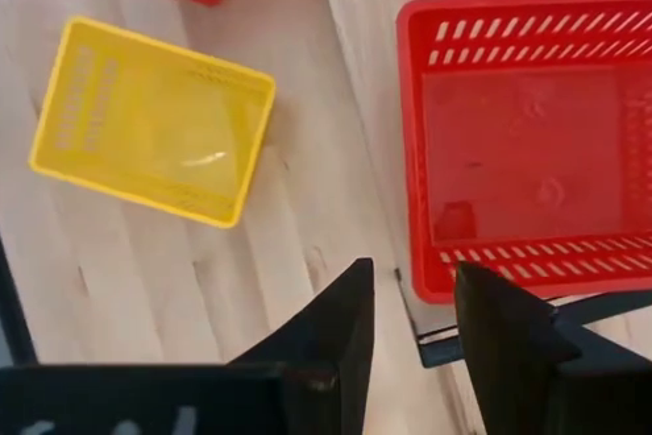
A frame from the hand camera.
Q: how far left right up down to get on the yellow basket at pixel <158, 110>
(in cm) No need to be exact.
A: Left 19 centimeters, up 0 centimeters.
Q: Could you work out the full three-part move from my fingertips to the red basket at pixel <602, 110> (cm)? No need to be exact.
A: Right 10 centimeters, up 2 centimeters, forward 12 centimeters.
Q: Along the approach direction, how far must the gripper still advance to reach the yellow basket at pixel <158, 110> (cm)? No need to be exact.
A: 26 centimeters.
